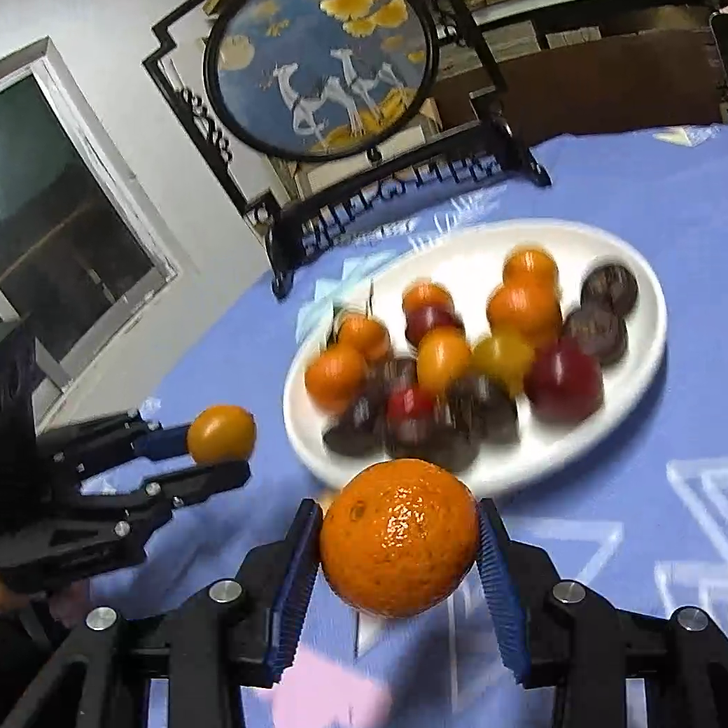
If I'm looking through this camera, how far away is the dimpled mandarin at pixel [397, 537] (centimetres)? Reply in plain English.
Answer:
About 10.3 centimetres from the camera.
For a two-finger grasp, how wide is the dimpled mandarin at pixel [397, 537] (centimetres)? Reply in plain English.
Answer:
The dimpled mandarin at pixel [397, 537]: about 4.6 centimetres.
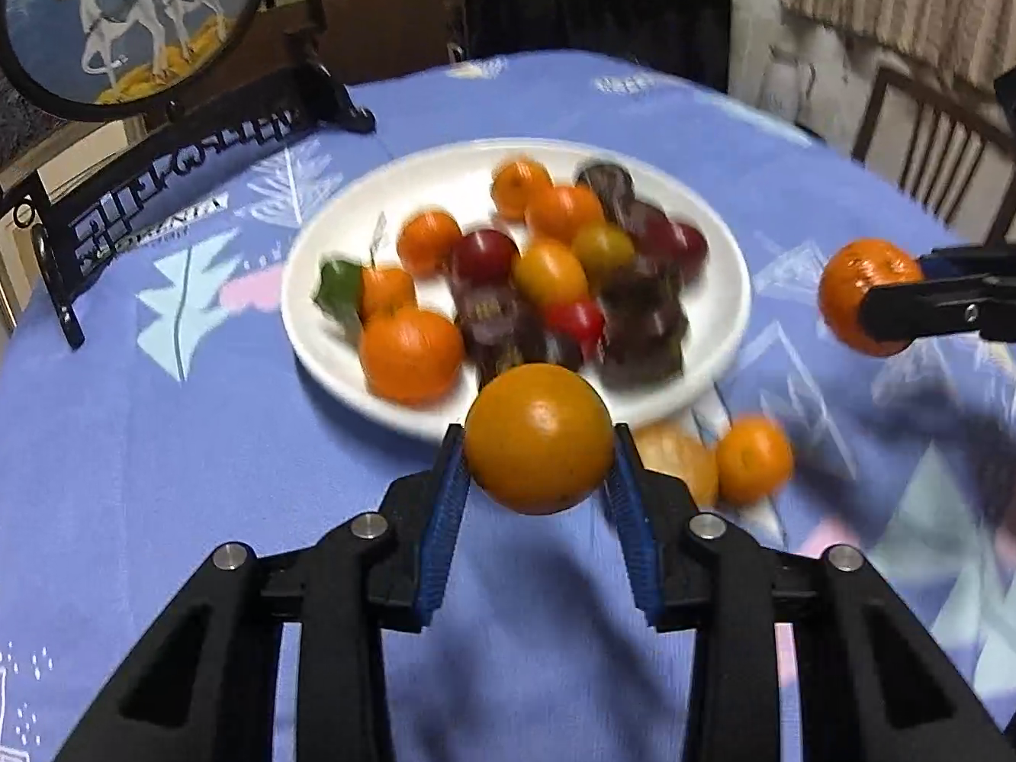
If I'm looking through this camera, how far away is the smooth orange fruit at pixel [539, 436] (centimetres)? Reply in plain English.
Answer:
About 10.0 centimetres from the camera.
For a two-finger grasp, how wide is the smooth orange fruit at pixel [539, 436] (centimetres)? Reply in plain English.
Answer:
The smooth orange fruit at pixel [539, 436]: about 3.6 centimetres.
